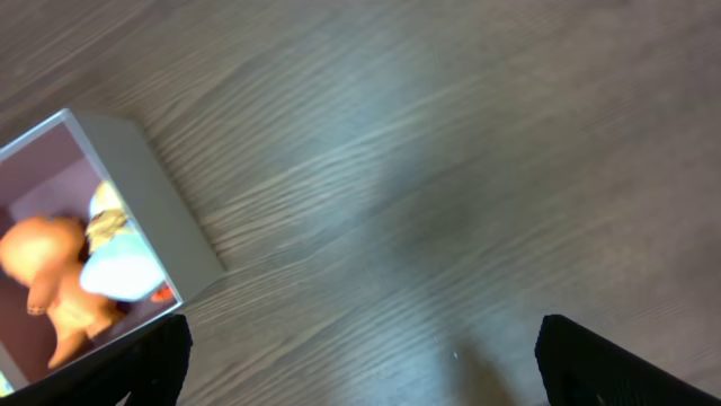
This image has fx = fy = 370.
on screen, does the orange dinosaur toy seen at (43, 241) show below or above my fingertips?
The orange dinosaur toy seen at (43, 241) appears above the fingertips in the 2D image.
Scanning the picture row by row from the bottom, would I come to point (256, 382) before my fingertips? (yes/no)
Yes.
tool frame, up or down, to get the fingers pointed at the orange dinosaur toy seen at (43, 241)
Shift down.
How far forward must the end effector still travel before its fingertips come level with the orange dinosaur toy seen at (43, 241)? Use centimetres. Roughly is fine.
24 cm from the fingertips.
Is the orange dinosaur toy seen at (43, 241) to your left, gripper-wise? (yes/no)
yes
